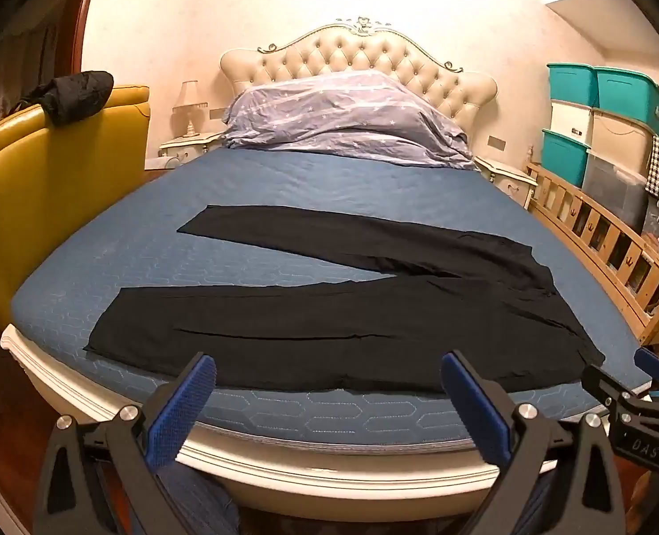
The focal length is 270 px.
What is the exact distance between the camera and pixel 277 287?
1.475 ft

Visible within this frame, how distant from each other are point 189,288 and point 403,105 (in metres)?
1.535

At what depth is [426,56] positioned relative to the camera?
57.58 inches

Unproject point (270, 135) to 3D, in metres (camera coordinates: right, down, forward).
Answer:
(-0.361, -0.816, 1.529)

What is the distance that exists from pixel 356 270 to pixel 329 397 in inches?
10.16

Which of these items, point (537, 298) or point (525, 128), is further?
point (525, 128)

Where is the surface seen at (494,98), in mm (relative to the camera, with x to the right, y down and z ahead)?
(1436, -1509, 1753)

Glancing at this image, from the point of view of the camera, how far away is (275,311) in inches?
15.81

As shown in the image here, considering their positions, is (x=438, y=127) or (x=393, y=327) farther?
(x=438, y=127)

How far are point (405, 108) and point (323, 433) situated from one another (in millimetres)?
1644

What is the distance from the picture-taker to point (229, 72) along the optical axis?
5.198 feet

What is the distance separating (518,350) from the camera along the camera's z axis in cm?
34.1

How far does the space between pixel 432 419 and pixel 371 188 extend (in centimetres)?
84.1

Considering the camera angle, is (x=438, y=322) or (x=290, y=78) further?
(x=290, y=78)

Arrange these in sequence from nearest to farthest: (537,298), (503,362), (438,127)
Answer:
(503,362) → (537,298) → (438,127)

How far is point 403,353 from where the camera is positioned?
0.345 meters

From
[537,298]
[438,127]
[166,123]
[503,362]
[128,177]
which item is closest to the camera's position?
[503,362]

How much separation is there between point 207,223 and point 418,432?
634mm

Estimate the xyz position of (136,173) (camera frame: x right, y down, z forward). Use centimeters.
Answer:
(-85.8, -43.4, 96.1)

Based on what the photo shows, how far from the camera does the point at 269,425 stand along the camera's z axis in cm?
26.2

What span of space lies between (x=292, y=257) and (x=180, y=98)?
2.418 meters

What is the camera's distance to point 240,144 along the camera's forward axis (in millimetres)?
1586

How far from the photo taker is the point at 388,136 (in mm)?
1440
